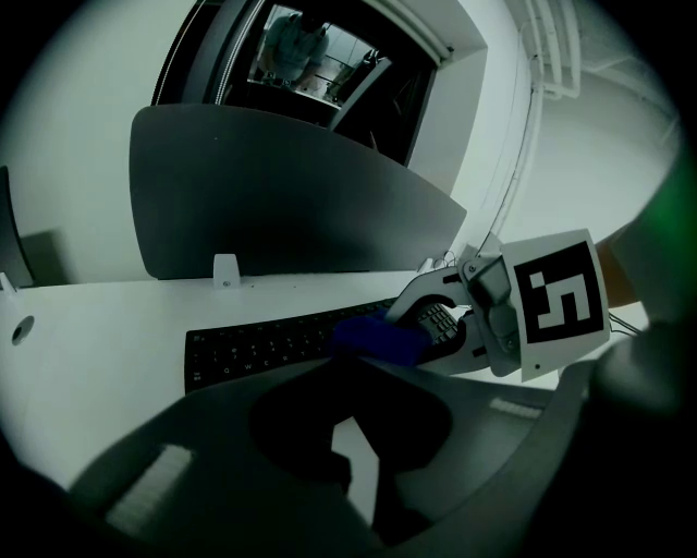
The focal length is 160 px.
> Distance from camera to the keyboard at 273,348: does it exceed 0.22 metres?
Nope.
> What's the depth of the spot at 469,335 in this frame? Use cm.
Close to 12.0 centimetres.
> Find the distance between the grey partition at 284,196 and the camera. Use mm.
The camera is 216 millimetres from the grey partition at 284,196.
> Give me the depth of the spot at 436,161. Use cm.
Estimated at 52.0 centimetres.
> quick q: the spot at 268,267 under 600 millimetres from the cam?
Yep.
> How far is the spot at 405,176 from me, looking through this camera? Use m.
Approximately 0.293 metres.
